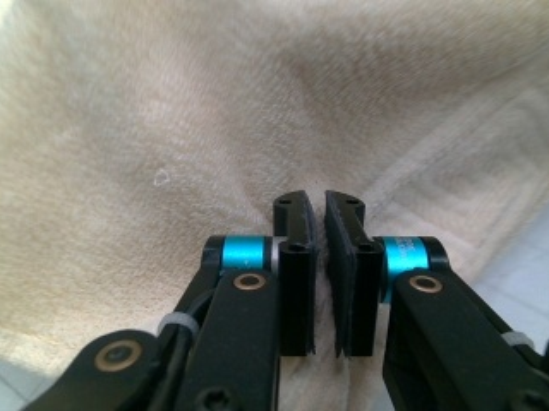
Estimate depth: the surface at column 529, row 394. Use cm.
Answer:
4.7 centimetres.
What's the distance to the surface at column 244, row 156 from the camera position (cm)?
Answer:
13.9 centimetres.
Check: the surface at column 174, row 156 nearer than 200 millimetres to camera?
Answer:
Yes.
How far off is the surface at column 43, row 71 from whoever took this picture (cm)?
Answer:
12.3 centimetres.
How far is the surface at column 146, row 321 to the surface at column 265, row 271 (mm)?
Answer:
54 millimetres.
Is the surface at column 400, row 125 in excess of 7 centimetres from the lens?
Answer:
Yes.
